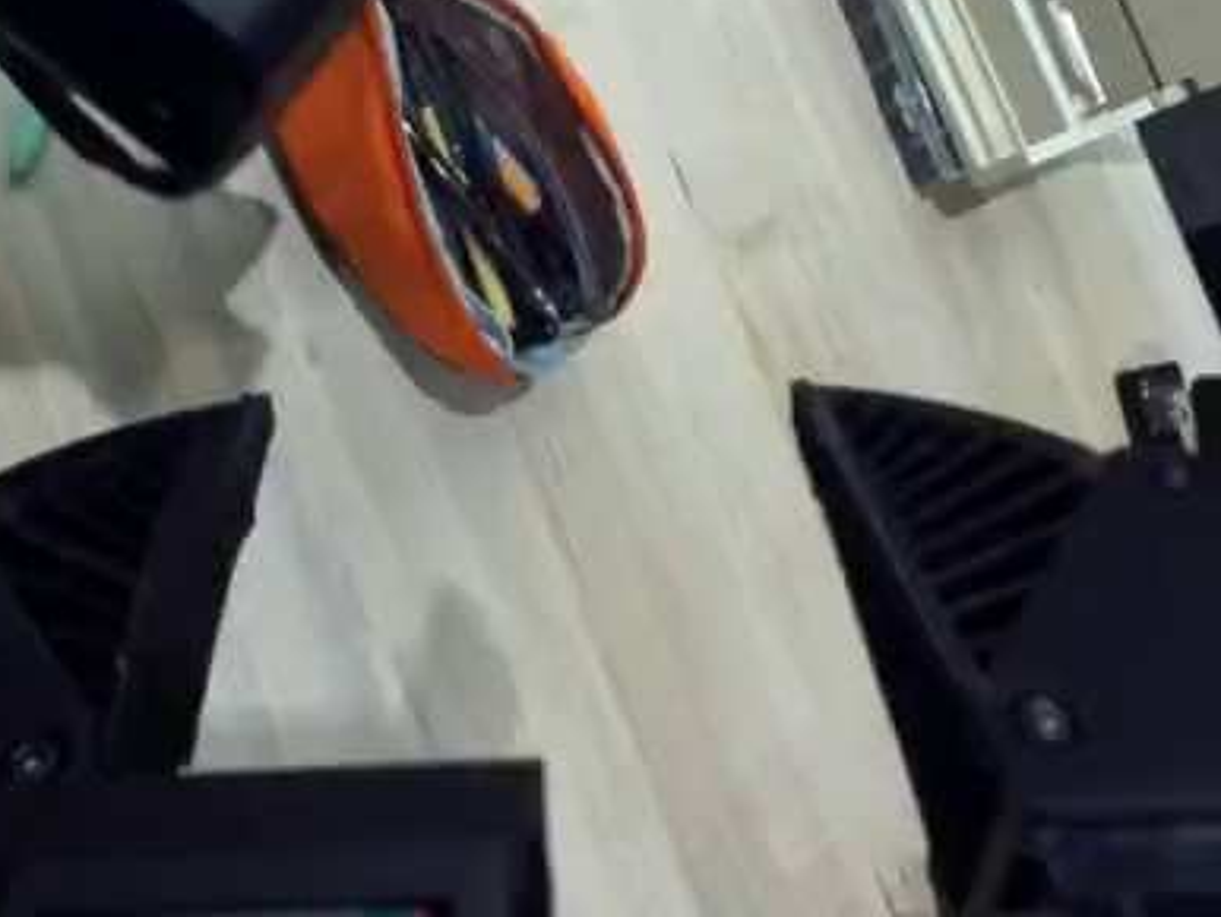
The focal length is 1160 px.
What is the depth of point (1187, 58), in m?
0.606
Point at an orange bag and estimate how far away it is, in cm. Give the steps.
Position in the image: (447, 156)
Endpoints: (339, 267), (567, 61)
Size in pixels = √((567 − 339)² + (267 − 61)²) = 307 px
Actual size ≈ 13.6 cm
Distance = focal length × actual size ÷ size in pixels = 1160 × 13.6 ÷ 307 = 51.4 cm
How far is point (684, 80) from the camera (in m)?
0.614
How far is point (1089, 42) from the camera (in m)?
0.648
